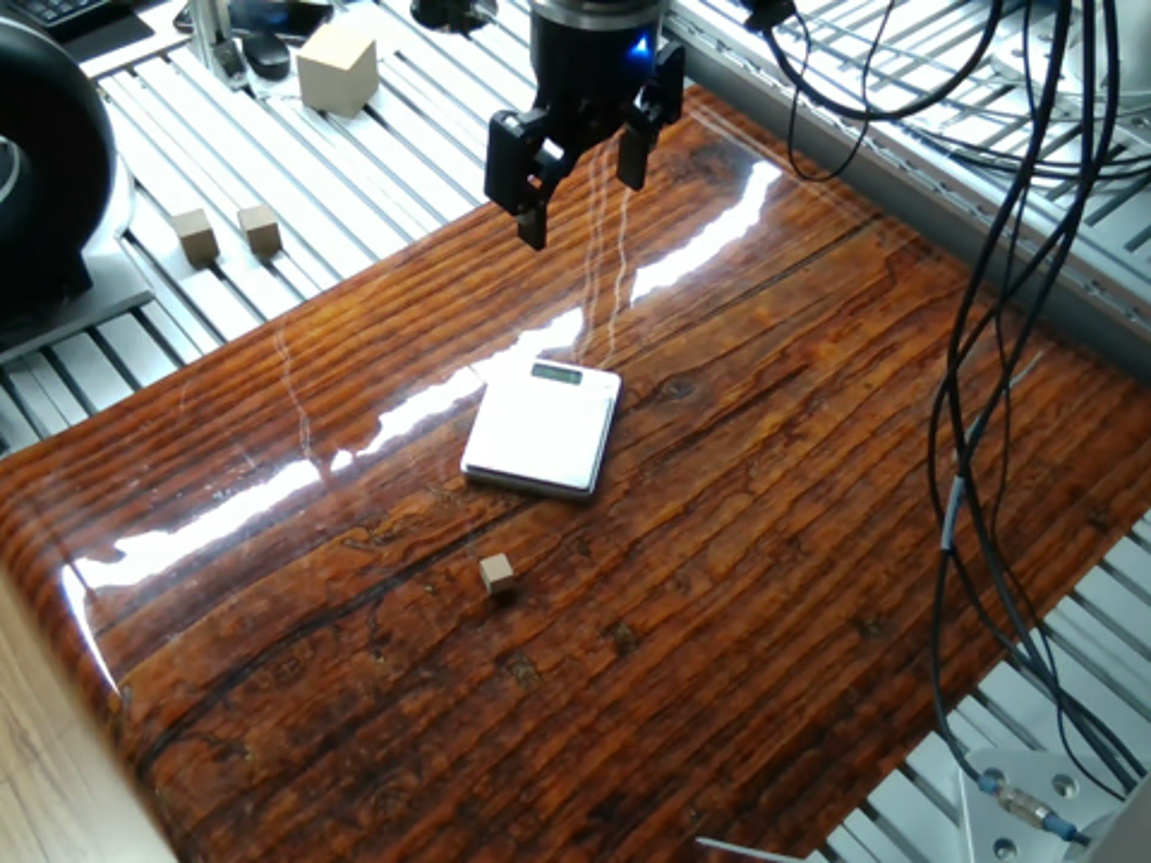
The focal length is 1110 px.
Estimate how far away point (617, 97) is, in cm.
66.9
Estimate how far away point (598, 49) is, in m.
0.607
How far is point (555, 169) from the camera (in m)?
0.669
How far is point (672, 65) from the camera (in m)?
0.690
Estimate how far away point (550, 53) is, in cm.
62.1
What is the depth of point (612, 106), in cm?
67.5
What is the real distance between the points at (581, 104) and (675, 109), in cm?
9.2
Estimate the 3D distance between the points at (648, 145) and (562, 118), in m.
0.099
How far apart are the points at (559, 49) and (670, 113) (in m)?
0.130
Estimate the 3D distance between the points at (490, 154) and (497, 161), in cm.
0.7
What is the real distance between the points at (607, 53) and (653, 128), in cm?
11.5
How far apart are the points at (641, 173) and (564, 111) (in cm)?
11.1
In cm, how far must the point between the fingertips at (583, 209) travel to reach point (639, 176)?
4.4
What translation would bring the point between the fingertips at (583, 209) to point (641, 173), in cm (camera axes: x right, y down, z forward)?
3.9, -2.4, 0.2
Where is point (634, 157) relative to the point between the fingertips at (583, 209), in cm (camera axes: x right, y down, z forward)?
3.4, -3.5, -0.2
